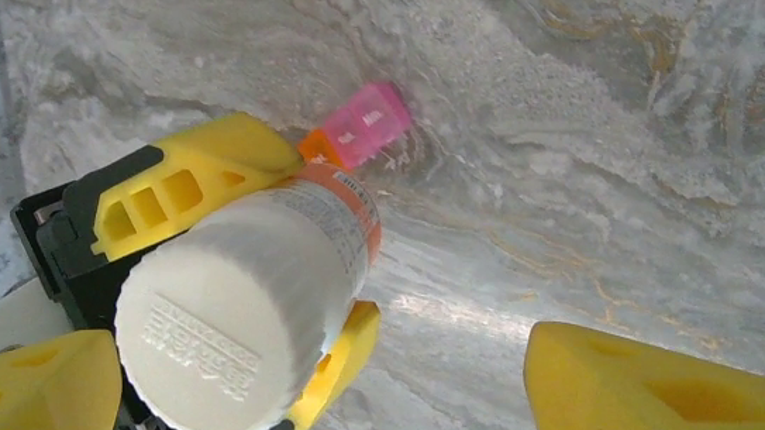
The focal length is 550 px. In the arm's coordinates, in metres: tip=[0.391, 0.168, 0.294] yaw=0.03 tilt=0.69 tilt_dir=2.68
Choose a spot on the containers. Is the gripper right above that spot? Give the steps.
Containers: at (357, 124)
Going straight down, the gripper lands at: (605, 147)
Error right in the image ≈ -0.152 m
Error up in the image ≈ 0.010 m
Image right, in the arm's axes = (cos(yaw), sin(yaw)) = (cos(0.03), sin(0.03)) = (1.000, 0.030)
Image up, in the arm's axes = (-sin(yaw), cos(yaw)) = (-0.030, 1.000)
Move = error right · image right + error up · image up = -0.152 · (1.000, 0.030) + 0.010 · (-0.030, 1.000) = (-0.152, 0.005) m
New position = tip + move = (0.391, 0.168) + (-0.152, 0.005) = (0.239, 0.173) m
Distance to move = √((-0.152)² + 0.005²) = 0.152 m
Lined up (within 0.02 m)? 0.152 ≥ 0.02, so no
